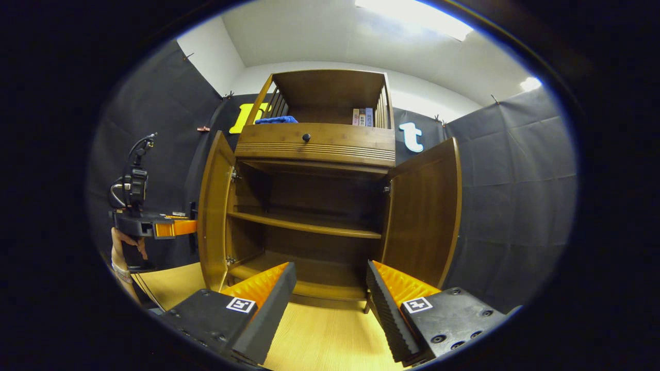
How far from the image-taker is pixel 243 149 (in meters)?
0.526

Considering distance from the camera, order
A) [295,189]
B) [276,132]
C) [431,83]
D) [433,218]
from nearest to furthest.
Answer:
[433,218] < [276,132] < [295,189] < [431,83]

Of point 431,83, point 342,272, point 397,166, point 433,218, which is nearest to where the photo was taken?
point 433,218

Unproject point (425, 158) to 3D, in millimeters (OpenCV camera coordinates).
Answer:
(193, -71, 293)

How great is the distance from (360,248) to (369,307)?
1.329ft

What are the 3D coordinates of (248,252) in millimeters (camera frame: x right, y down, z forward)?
(-388, 338, 652)

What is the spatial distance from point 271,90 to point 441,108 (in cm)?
178.3

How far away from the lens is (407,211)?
13.91 inches

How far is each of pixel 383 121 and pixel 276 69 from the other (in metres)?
1.850

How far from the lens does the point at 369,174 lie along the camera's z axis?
1.860ft

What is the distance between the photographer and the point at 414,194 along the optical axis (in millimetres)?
329

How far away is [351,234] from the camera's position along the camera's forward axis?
0.495m

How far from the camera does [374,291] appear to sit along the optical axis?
102 mm

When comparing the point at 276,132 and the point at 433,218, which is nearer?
the point at 433,218

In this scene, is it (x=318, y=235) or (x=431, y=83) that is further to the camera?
(x=431, y=83)

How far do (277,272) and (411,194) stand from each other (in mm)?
331

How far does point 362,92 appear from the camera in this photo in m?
0.747

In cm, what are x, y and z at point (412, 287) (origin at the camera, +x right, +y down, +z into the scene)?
(5.5, 7.5, 8.2)

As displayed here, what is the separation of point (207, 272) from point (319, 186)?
0.690 meters

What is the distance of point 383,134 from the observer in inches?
19.62

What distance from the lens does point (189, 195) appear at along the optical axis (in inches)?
32.38

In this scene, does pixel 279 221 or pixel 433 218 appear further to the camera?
pixel 279 221

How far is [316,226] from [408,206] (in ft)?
1.035
